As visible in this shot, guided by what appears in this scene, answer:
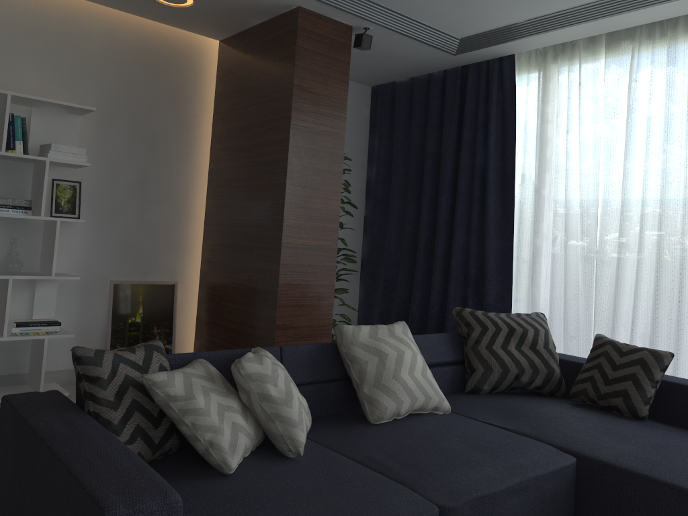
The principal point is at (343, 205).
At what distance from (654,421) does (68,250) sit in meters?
3.59

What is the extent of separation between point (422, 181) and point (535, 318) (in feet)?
6.33

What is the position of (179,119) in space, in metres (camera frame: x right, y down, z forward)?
(-1.25, -0.64, 4.48)

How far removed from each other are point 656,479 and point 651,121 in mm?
2327

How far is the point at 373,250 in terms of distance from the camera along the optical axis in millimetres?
5396

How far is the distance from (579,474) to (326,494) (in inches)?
45.4

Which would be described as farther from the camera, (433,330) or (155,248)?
(433,330)

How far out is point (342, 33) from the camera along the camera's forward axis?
4011 millimetres

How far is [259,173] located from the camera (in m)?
3.95

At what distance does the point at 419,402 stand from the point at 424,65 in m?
3.01

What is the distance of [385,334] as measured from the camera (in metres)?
2.75

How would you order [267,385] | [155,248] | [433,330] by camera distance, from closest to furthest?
[267,385] < [155,248] < [433,330]

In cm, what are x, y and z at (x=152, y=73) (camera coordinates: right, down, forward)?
(-140, -96, 436)

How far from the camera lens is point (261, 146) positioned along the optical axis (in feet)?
13.0

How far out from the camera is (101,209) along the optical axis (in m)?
4.11

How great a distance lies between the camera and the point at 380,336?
273cm

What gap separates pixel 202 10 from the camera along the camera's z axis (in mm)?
3967

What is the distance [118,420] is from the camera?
5.92 ft

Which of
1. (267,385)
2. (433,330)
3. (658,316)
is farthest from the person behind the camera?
(433,330)

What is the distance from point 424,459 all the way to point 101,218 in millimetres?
2911

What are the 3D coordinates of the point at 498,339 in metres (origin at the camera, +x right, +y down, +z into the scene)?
(0.85, 0.74, 3.25)

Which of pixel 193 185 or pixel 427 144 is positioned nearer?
pixel 193 185

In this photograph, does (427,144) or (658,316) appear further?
(427,144)
